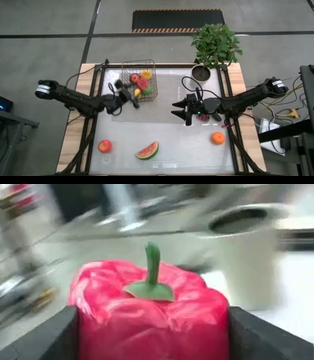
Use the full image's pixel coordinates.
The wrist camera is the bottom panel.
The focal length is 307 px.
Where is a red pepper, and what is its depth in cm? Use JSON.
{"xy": [151, 331], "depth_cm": 9.3}
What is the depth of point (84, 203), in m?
4.685
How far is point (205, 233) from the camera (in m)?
0.486
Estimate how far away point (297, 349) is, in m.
0.073
